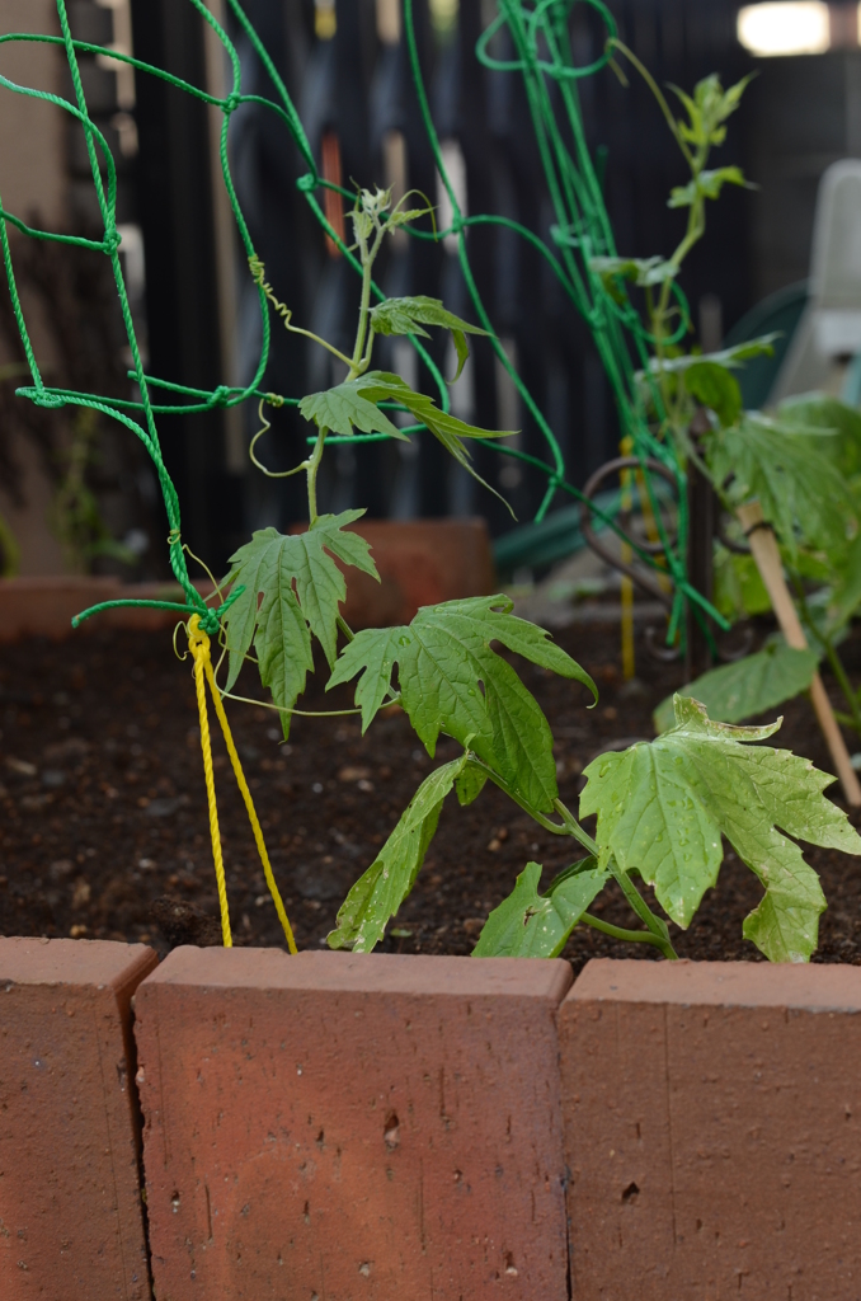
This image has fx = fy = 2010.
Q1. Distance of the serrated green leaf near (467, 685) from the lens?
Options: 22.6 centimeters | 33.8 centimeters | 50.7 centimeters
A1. 50.7 centimeters

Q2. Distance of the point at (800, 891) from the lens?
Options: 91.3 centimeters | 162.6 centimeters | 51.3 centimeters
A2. 51.3 centimeters

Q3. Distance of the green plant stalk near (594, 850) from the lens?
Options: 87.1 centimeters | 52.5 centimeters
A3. 52.5 centimeters

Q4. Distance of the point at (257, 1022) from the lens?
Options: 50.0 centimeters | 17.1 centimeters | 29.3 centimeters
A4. 50.0 centimeters

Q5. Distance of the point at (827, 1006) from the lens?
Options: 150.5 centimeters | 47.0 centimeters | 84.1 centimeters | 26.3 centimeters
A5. 47.0 centimeters

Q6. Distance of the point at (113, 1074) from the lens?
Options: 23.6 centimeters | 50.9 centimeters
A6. 50.9 centimeters

